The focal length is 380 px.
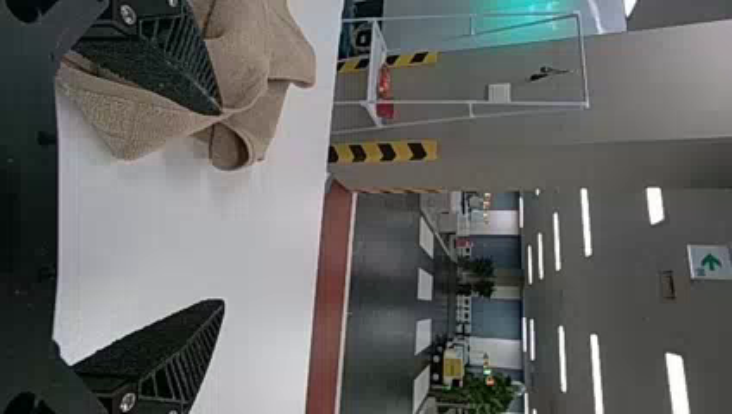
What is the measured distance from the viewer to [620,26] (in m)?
2.219

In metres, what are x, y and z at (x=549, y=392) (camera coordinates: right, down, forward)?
(4.073, 4.279, 8.494)

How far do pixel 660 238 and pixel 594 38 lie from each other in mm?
2410

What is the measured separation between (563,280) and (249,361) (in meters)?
8.318

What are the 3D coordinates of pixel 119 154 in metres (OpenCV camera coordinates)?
(-0.176, -0.036, 0.260)

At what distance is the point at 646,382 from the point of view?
12.438 feet

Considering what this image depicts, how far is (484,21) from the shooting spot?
7.745ft

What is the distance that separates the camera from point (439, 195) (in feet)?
23.530

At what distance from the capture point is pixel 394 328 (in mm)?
4719

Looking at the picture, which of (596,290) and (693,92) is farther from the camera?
(596,290)

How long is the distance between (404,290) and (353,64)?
3570mm

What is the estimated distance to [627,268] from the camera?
4.341m

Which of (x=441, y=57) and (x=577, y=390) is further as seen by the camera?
(x=577, y=390)

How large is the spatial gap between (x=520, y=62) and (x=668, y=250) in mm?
2485

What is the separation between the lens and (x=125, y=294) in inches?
10.82

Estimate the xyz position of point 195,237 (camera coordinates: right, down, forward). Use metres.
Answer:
(-0.162, 0.029, 0.344)

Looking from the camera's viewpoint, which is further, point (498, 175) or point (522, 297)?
point (522, 297)

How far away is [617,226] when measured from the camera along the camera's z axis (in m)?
4.691

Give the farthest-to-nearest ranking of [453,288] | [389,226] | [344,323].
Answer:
[453,288] > [389,226] > [344,323]

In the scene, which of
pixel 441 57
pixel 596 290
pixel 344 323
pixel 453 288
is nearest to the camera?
pixel 441 57

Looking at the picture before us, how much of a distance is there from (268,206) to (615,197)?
17.604 feet

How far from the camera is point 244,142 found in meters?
0.358

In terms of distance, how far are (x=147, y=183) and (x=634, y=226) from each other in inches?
194.12
